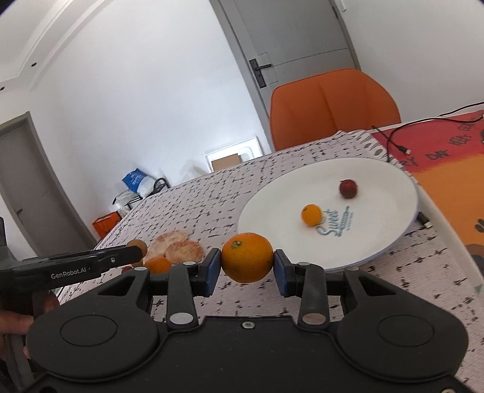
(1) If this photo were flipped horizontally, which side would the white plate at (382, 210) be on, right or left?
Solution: left
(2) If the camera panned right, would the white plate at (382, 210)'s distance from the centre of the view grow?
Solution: no
